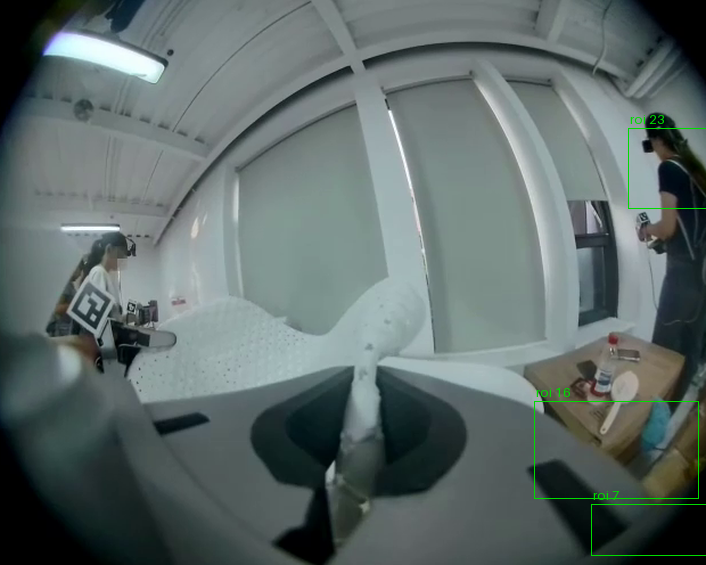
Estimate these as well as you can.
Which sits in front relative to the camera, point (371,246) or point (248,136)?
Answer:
Point (371,246).
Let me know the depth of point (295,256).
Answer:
1.39 meters from the camera.
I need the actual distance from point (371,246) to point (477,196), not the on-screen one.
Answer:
0.78 meters or so.
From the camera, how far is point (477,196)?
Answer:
0.87 meters or so.
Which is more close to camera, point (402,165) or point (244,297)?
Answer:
Point (402,165).
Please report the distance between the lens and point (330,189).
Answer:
Roughly 1.23 meters.
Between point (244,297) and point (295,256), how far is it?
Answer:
I'd say 0.85 meters.
